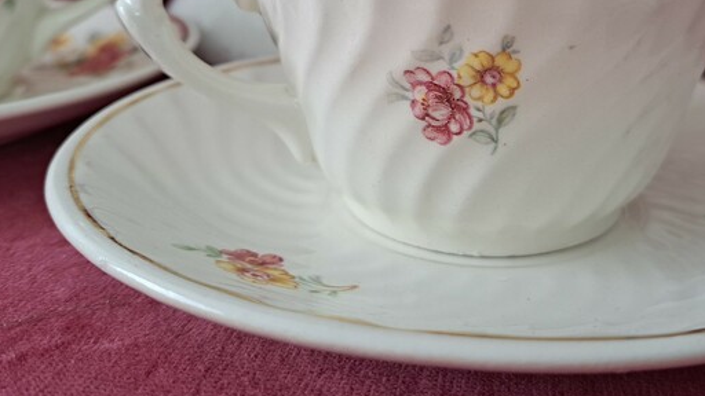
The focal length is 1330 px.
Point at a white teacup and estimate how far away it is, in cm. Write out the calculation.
Position in the image: (464, 50)
Opposite edges: (123, 17), (701, 66)
Size in the image = √((701 - 123)² + (66 - 17)²) = 580 px
Actual size ≈ 9.4 cm
Distance = focal length · actual size / size in the image = 1330 · 9.4 / 580 = 21.6 cm
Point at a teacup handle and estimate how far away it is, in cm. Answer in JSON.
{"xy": [174, 50], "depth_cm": 23.3}
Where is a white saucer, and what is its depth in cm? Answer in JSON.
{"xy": [507, 308], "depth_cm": 20.8}
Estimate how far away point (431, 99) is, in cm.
21.5
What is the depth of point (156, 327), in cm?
21.4
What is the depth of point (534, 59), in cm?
20.9
